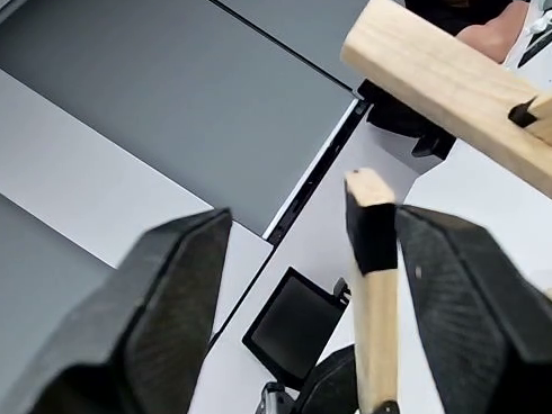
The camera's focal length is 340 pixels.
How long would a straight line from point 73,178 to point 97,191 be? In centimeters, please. 12.6
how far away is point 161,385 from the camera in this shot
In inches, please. 2.5
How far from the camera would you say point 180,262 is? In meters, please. 0.070
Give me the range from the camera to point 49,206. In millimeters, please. 1637
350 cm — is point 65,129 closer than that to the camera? Yes.
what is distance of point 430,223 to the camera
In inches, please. 3.0
